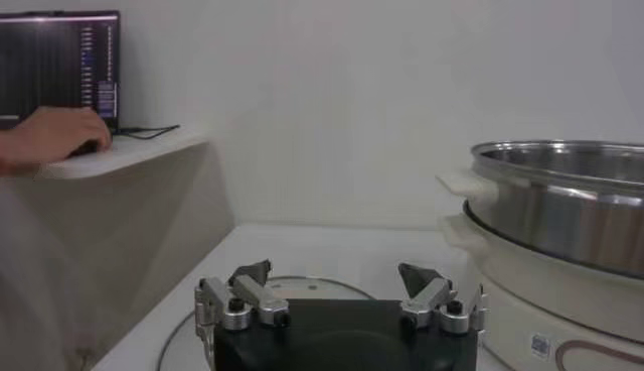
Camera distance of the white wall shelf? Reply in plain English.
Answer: The camera sees the white wall shelf at a depth of 525 mm.
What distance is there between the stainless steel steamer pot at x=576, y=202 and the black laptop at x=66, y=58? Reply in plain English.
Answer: The vector from the stainless steel steamer pot at x=576, y=202 to the black laptop at x=66, y=58 has a length of 912 mm.
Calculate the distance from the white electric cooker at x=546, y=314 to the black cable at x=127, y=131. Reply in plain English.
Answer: Going straight from the white electric cooker at x=546, y=314 to the black cable at x=127, y=131 covers 816 mm.
